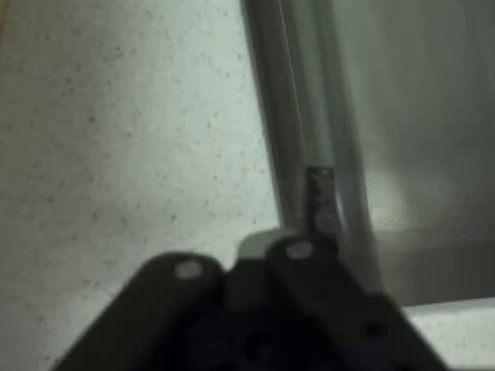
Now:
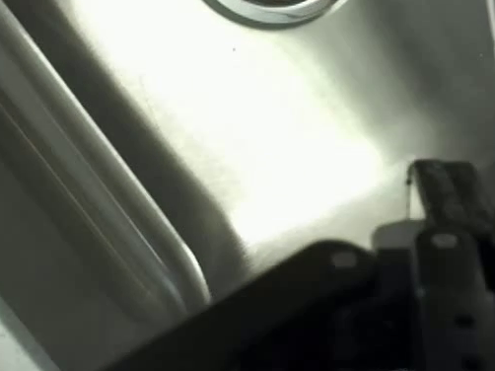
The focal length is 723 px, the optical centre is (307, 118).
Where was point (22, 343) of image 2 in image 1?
[274, 188]
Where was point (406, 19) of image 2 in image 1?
out of view
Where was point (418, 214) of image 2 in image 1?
on the gripper
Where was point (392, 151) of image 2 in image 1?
out of view
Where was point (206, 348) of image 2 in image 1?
on the gripper
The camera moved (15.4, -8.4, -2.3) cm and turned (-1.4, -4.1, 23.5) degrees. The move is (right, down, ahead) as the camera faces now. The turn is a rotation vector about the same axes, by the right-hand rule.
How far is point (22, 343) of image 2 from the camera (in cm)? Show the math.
Same point in image 1: (274, 188)
Lens distortion: small
Without the rotation = (274, 188) rotated by (1.4, 4.1, -23.5) degrees = (351, 168)
Shift in x = 351 − 22 = 329 px
Pixels from centre = 351 − 307 = 44 px
Depth = (focal length × move right − pixels from centre × move ahead) ÷ shift = (723 × 15.4 − 44 × (-2.3)) ÷ 329 = (11134.2 − (-101.2)) ÷ 329 = 11235.4 ÷ 329 = 34.2 cm
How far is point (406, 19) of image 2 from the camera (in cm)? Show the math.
Same point in image 1: out of view, so can't triangulate
Depth ≈ 44.6 cm
